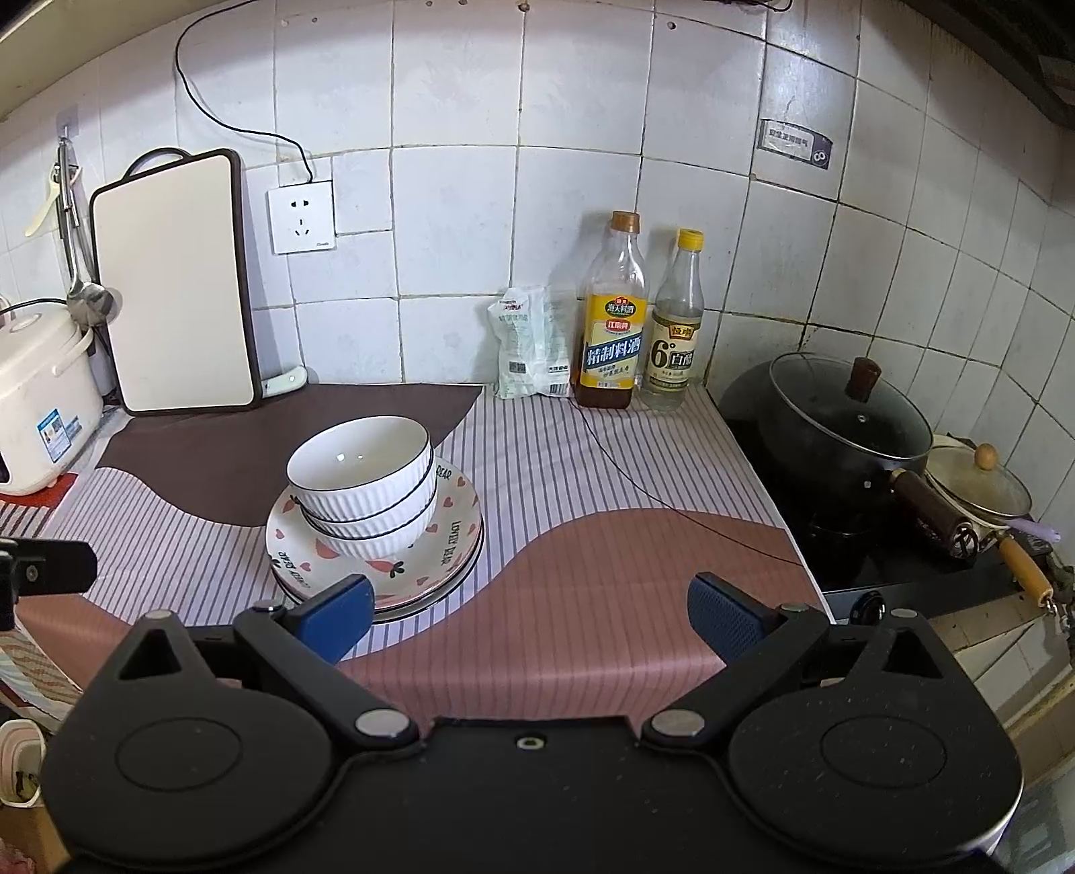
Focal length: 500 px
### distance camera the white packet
The white packet sits about 620 mm away.

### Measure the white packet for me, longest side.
Probably 139 mm.

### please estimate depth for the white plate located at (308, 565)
Approximately 396 mm.

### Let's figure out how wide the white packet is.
Just about 95 mm.

